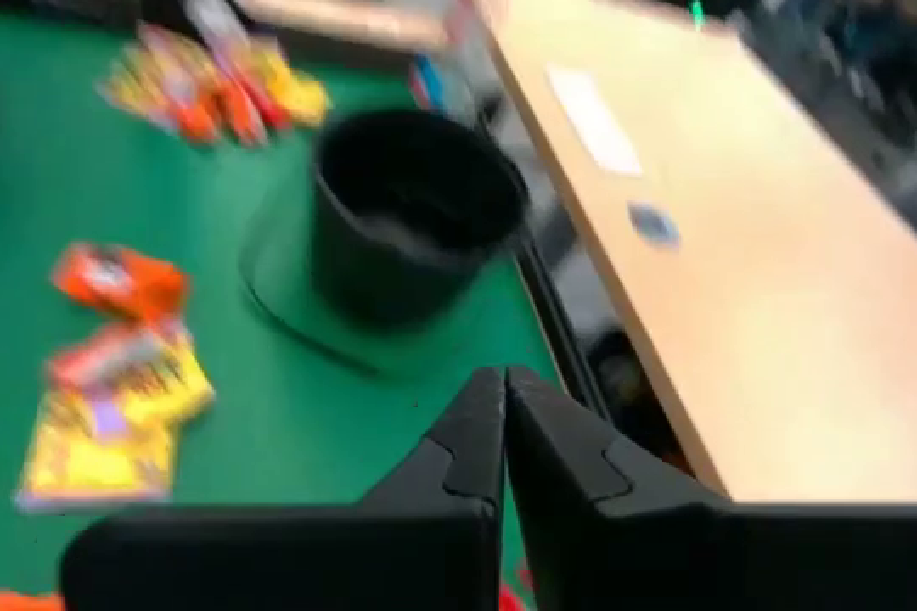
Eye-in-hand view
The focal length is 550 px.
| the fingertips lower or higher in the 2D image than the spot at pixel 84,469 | Higher. |
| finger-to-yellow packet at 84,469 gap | 33.7 centimetres. |
